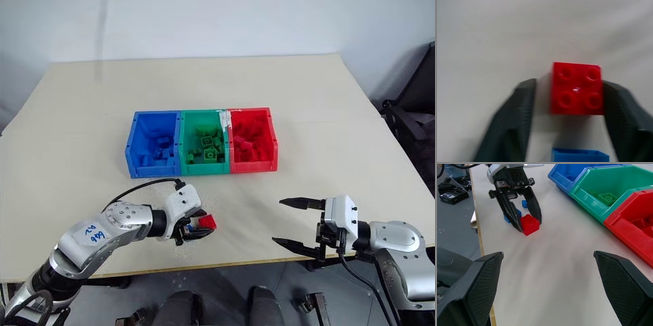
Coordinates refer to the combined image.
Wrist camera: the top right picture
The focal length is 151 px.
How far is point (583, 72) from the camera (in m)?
0.09
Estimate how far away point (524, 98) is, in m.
0.08
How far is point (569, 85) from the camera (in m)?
0.09
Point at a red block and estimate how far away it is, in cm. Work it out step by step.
Position in the image: (577, 88)
Edges: (576, 114), (578, 63)
Apparent size = √((578 − 576)² + (114 − 63)²) = 51 px
Actual size ≈ 3.1 cm
Depth = focal length × actual size / apparent size = 151 × 3.1 / 51 = 9.2 cm
